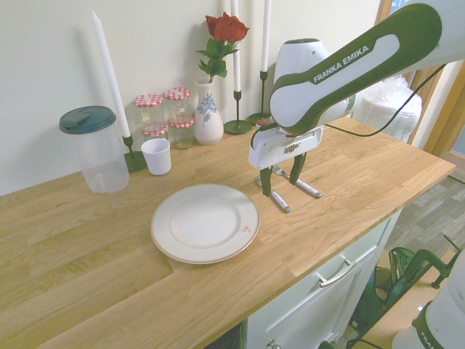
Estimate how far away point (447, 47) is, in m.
0.311
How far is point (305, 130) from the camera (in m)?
0.453
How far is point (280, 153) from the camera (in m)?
0.629
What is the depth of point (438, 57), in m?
0.322
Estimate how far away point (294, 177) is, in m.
0.730
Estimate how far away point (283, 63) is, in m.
0.530
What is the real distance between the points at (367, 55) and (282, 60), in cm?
20.8
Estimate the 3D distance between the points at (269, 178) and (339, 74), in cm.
32.5
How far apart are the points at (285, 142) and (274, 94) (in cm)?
18.1
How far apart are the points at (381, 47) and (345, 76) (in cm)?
5.1
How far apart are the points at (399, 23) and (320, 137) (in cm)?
37.2
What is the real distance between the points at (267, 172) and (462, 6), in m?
0.426
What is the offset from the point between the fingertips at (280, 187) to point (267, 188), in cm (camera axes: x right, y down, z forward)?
-3.8, 0.2, -3.8
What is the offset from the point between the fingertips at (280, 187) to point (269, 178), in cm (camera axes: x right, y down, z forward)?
-3.6, -2.3, -6.2
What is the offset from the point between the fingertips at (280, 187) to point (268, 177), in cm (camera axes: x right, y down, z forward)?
-3.8, -2.7, -6.6
